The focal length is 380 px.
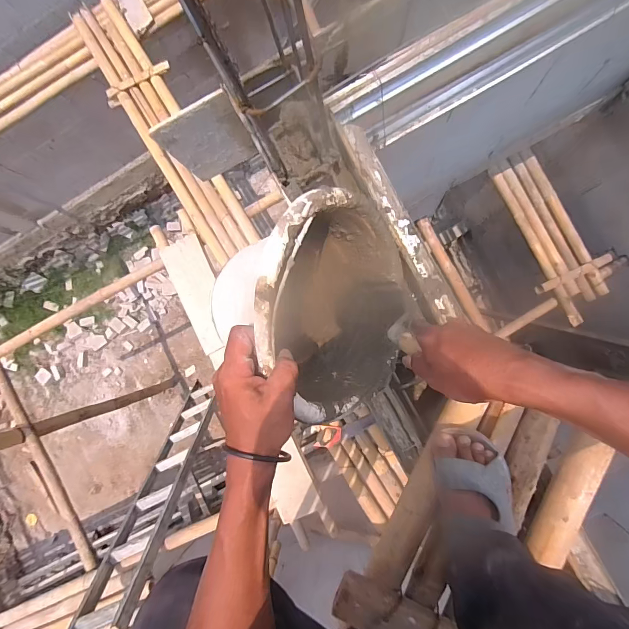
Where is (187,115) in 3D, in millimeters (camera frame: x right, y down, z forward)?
(-232, -367, 710)

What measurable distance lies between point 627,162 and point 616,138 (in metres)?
0.125

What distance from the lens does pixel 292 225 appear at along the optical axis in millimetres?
357

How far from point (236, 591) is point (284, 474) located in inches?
83.28

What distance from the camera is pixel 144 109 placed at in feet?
7.811

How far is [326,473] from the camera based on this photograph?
7.240 ft

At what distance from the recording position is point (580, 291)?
6.789ft

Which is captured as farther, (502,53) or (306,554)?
(306,554)

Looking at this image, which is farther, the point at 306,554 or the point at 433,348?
the point at 306,554

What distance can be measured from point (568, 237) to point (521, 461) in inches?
76.11

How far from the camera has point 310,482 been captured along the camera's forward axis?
2235mm

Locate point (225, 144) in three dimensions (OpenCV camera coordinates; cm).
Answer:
(-19.2, -37.1, 83.9)

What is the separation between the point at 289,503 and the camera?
7.276 feet

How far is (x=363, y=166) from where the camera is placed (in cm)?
64.6

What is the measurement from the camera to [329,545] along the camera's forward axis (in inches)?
86.29

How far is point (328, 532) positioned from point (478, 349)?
221.8 centimetres

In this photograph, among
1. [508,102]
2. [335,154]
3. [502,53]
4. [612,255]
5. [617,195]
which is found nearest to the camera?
[335,154]

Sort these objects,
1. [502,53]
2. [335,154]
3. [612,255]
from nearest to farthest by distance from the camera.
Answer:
[335,154]
[502,53]
[612,255]

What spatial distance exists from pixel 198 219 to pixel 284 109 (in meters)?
1.809

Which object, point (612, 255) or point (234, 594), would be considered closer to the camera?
point (234, 594)

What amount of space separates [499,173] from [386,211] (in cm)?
177.9

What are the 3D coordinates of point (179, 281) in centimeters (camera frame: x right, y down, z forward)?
(-83.8, -20.1, 238.1)

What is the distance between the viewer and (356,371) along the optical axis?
1.605 ft
